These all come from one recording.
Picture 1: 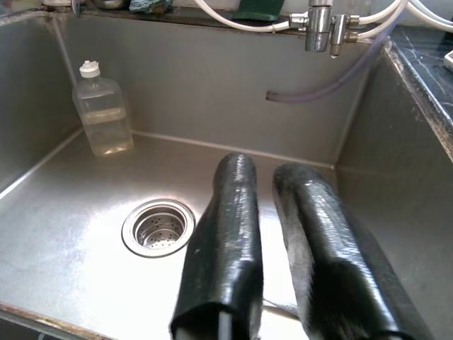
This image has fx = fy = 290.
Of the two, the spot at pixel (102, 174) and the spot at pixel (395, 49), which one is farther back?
The spot at pixel (102, 174).
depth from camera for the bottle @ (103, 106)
0.474 metres.
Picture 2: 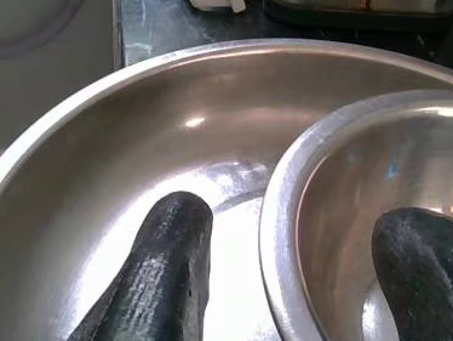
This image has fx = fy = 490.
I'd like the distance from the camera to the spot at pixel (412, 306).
0.081 metres.
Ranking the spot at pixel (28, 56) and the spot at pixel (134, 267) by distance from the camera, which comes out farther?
The spot at pixel (28, 56).
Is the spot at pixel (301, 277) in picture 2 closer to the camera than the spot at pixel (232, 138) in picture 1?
Yes.
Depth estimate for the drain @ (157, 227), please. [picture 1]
0.432 metres.
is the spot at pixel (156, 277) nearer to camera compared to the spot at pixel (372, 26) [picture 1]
No.
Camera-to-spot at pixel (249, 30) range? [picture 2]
0.260 metres.
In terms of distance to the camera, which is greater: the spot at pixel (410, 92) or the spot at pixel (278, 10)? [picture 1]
The spot at pixel (278, 10).
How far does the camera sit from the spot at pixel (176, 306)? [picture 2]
0.065 metres.
